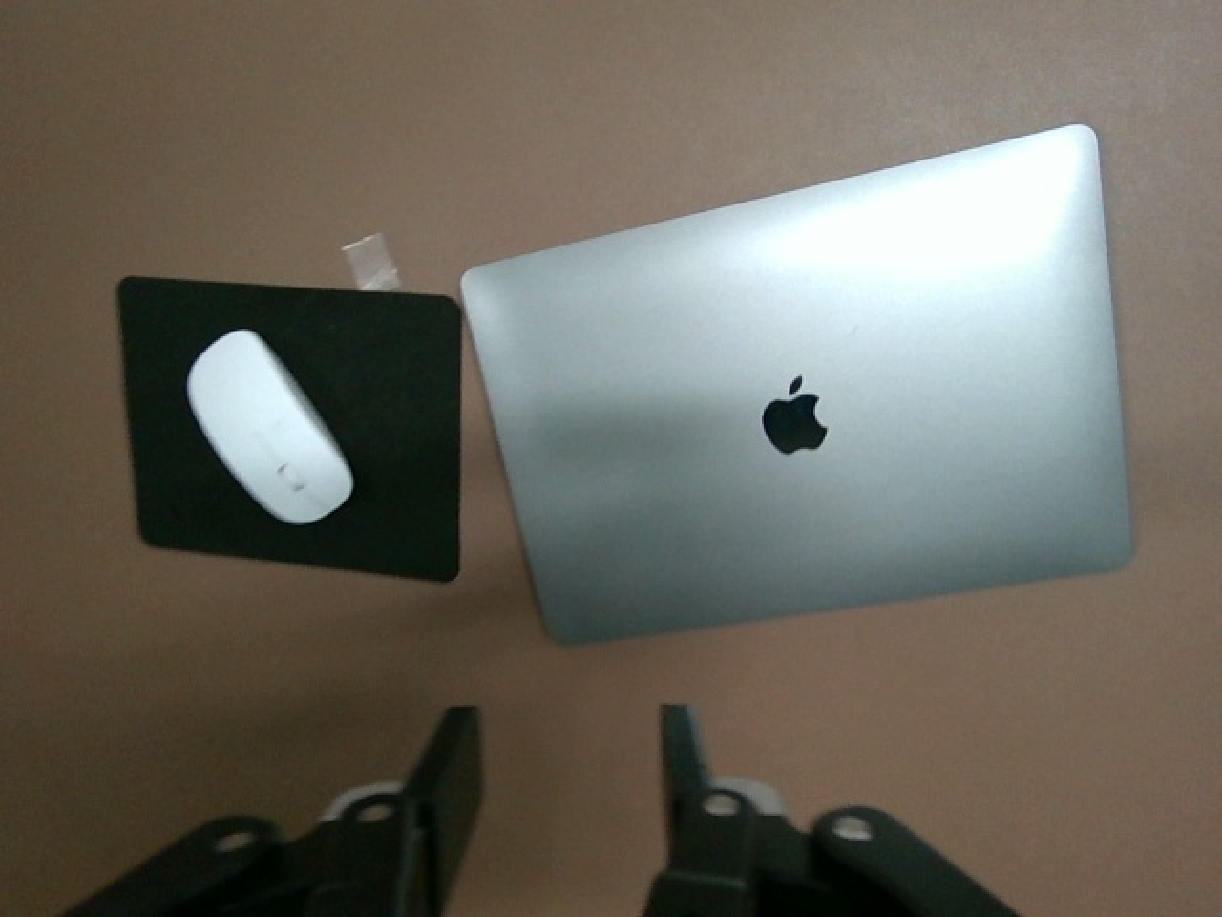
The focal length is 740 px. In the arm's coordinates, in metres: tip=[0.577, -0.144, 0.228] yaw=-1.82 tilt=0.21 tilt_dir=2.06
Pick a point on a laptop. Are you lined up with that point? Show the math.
Laptop: at (825, 396)
Going straight down, the gripper lands at: (666, 485)
Offset right in the image ≈ 0.079 m
Offset up in the image ≈ 0.047 m
Image right, in the arm's axes = (cos(yaw), sin(yaw)) = (cos(-1.82), sin(-1.82)) = (-0.247, -0.969)
Image up, in the arm's axes = (-sin(yaw), cos(yaw)) = (0.969, -0.247)
Move = offset right × image right + offset up × image up = 0.079 × (-0.247, -0.969) + 0.047 × (0.969, -0.247) = (0.026, -0.088) m
New position = tip + move = (0.577, -0.144) + (0.026, -0.088) = (0.603, -0.232) m
Distance to move = √(0.026² + (-0.088)²) = 0.092 m
Lined up (within 0.02 m)? 0.092 ≥ 0.02, so no
